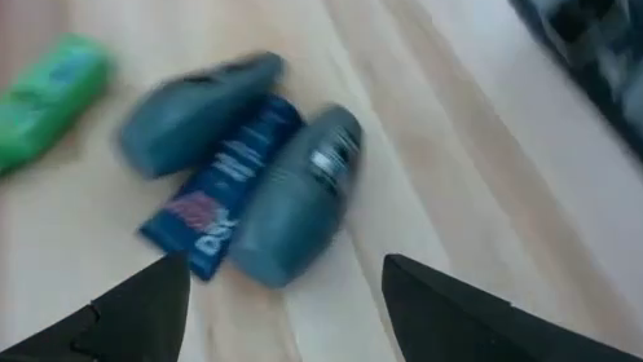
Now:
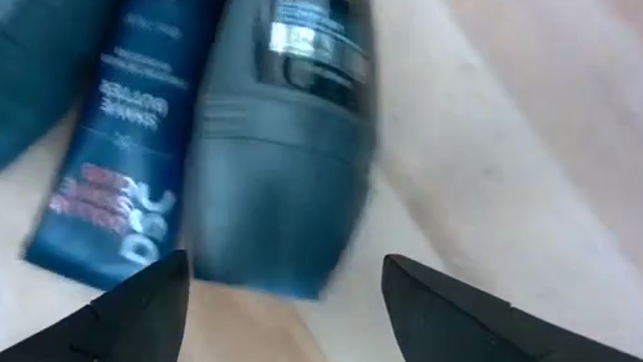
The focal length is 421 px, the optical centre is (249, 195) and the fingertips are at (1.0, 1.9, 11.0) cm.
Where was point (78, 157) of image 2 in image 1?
[191, 187]
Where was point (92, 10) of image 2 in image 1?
[228, 120]
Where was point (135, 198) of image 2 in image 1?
[217, 216]
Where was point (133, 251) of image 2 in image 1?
[204, 244]
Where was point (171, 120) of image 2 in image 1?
[250, 181]
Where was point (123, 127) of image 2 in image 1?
[224, 178]
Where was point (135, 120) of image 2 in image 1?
[233, 176]
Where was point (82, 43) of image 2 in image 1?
[218, 132]
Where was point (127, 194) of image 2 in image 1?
[214, 213]
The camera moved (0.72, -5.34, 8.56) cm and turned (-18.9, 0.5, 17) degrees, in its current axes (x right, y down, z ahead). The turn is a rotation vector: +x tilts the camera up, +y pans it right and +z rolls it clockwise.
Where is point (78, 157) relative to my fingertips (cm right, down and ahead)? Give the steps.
Same point in image 1: (191, 187)
Lens distortion: small
Without the rotation = (191, 187) rotated by (18.9, -0.5, -17) degrees = (163, 64)
Disparity in y = 64 - 157 = -93 px
Pixels from centre = 64 - 195 = -131 px
Depth = (focal length * move down - pixels from centre * move ahead) / disparity = (421 * (-5.34) - (-131) * 8.56) / (-93) = (-2248.14 - (-1121.36)) / (-93) = -1126.78 / (-93) = 12.1 cm
Right of the camera = (x - centre x) * depth / focal length = (78 - 249) * 12.1 / 421 = -4.9 cm
Down from the camera = (y - centre y) * depth / focal length = (157 - 195) * 12.1 / 421 = -1.1 cm
Offset = (right, down, depth) - fingertips = (-4.9, -1.1, 12.1) - (1.0, 1.9, 11.0) = (-5.9, -3.0, 1.1) cm
Between the fingers? no
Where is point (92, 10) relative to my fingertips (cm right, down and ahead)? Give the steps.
Same point in image 1: (228, 120)
Lens distortion: small
Without the rotation = (228, 120) rotated by (18.9, -0.5, -17) degrees = (176, -24)
Disparity in x = 176 - 92 = 84 px
Pixels from centre = 176 - 249 = -73 px
Depth = (focal length * move right - pixels from centre * move ahead) / disparity = (421 * 0.72 - (-73) * 8.56) / 84 = (303.12 - (-624.88)) / 84 = 928 / 84 = 11.0 cm
Right of the camera = (x - centre x) * depth / focal length = (92 - 249) * 11.0 / 421 = -4.1 cm
Down from the camera = (y - centre y) * depth / focal length = (10 - 195) * 11.0 / 421 = -4.8 cm
Offset = (right, down, depth) - fingertips = (-4.1, -4.8, 11.0) - (1.0, 1.9, 11.0) = (-5.1, -6.7, 0.0) cm
Between the fingers? no
